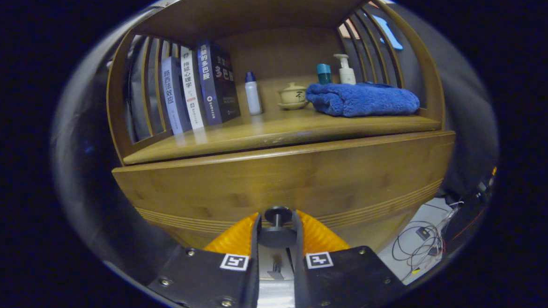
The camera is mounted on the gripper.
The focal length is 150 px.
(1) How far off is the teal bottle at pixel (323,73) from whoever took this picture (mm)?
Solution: The teal bottle at pixel (323,73) sits about 343 millimeters away.
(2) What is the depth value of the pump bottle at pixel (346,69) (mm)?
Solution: Estimated at 336 millimeters.
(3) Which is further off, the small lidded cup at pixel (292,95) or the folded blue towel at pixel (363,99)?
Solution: The small lidded cup, by depth.
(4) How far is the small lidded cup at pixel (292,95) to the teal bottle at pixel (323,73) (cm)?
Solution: I get 12.4 centimeters.
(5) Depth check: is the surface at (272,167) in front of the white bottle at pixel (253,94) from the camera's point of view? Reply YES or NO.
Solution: YES
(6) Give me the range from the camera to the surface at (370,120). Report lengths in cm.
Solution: Its depth is about 14.6 centimeters.
